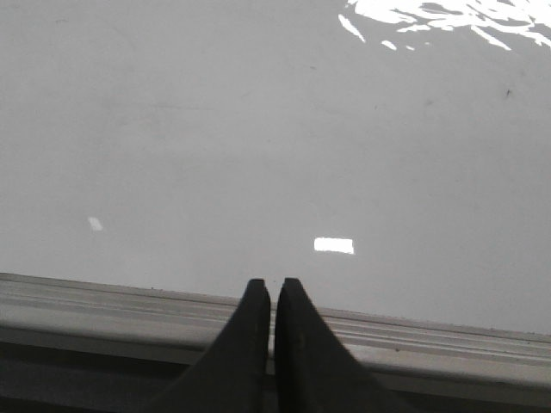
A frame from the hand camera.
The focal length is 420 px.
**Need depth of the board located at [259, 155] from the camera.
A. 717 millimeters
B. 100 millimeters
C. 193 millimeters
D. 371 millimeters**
C

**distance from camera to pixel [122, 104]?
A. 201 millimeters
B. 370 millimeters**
A

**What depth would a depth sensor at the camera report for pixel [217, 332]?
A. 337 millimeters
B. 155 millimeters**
B

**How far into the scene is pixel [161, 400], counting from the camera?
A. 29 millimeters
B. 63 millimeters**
B

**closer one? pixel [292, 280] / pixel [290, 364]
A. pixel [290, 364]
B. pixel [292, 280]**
A

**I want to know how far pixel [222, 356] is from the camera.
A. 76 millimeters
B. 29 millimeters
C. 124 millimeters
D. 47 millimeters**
A

